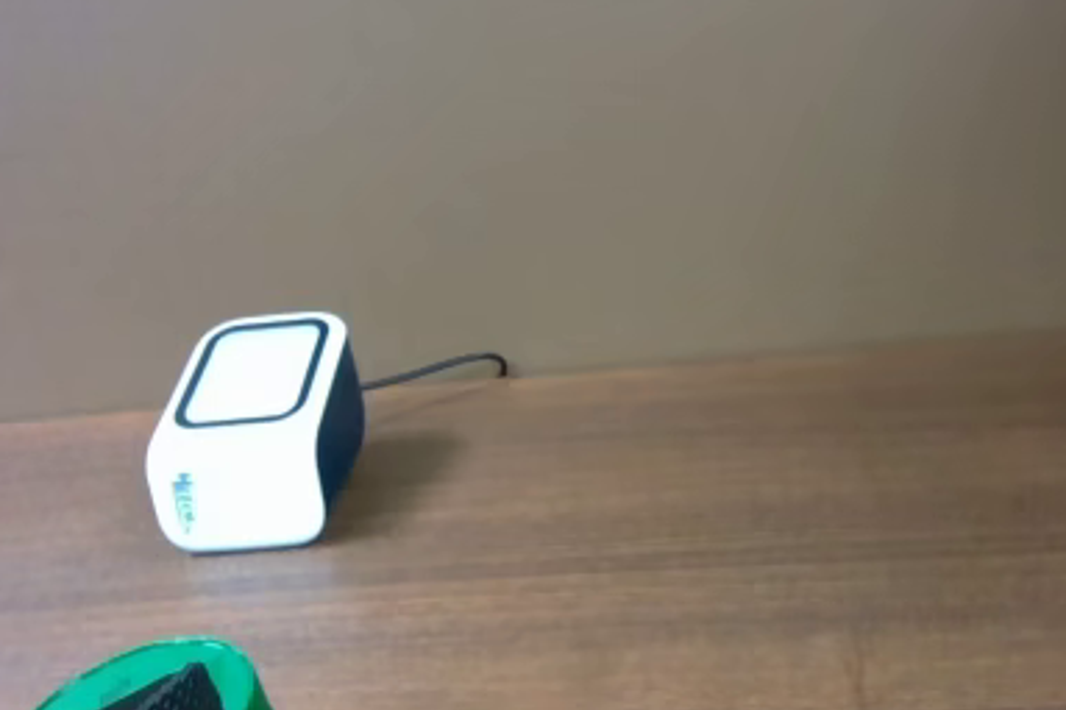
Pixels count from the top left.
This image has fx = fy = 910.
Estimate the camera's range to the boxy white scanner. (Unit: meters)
Approximately 0.455 meters
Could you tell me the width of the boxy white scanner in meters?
Approximately 0.107 meters
